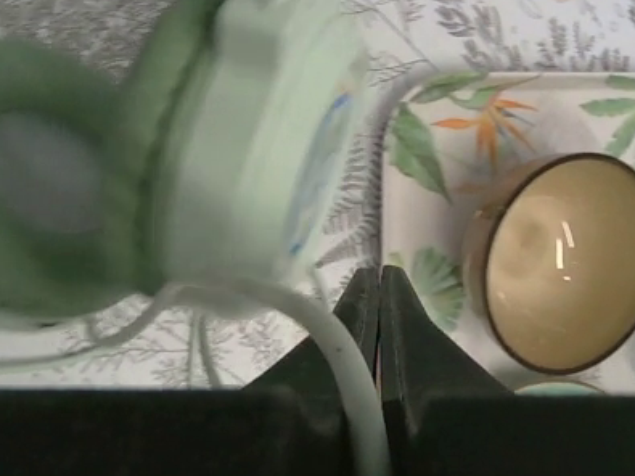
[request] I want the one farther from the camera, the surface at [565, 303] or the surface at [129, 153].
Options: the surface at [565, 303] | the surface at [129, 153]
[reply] the surface at [565, 303]
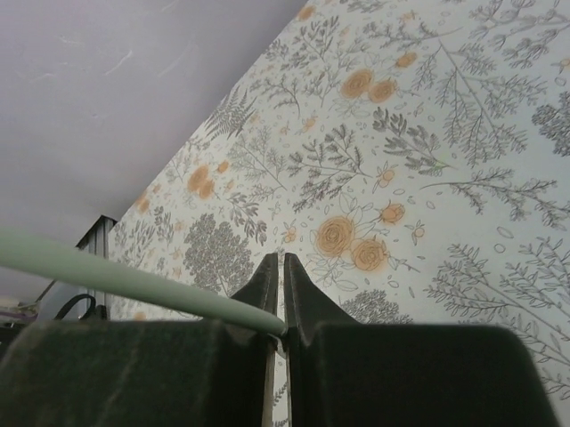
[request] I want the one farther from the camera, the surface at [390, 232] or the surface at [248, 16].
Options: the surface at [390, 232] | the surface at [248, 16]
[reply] the surface at [248, 16]
